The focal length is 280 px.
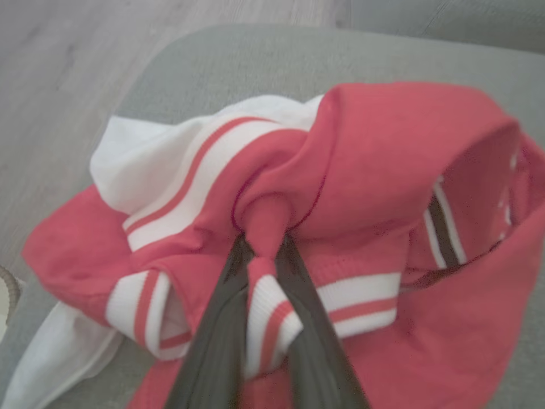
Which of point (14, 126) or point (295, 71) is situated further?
point (14, 126)

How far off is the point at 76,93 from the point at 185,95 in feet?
2.40

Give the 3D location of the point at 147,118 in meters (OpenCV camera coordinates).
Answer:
(-0.083, -0.057, 0.181)

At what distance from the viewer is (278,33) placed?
0.733 ft

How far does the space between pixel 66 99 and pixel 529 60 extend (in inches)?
35.80

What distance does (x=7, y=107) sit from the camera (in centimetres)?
67.5

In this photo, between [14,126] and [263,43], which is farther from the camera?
[14,126]

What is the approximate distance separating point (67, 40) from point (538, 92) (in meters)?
1.13

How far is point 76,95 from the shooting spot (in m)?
0.70

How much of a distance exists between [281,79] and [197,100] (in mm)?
60

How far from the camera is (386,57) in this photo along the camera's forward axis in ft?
0.66

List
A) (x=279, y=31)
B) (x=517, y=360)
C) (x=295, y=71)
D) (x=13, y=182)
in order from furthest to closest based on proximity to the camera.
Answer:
(x=13, y=182), (x=279, y=31), (x=295, y=71), (x=517, y=360)

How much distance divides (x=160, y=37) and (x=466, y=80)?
0.88 metres

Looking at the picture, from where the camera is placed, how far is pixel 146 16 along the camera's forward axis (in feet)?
2.76

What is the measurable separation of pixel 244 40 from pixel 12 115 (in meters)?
0.79

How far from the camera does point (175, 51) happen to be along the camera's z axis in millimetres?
218

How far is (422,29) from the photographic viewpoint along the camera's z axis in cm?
36.6

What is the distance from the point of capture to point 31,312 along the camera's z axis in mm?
134

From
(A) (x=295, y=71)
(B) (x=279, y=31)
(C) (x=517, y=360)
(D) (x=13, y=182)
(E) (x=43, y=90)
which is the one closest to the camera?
(C) (x=517, y=360)

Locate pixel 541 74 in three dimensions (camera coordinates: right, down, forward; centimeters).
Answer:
(19.6, -9.5, 19.7)

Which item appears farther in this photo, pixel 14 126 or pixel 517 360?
pixel 14 126

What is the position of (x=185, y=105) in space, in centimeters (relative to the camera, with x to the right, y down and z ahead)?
(-5.9, -6.7, 18.4)

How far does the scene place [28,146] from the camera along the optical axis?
24.57 inches
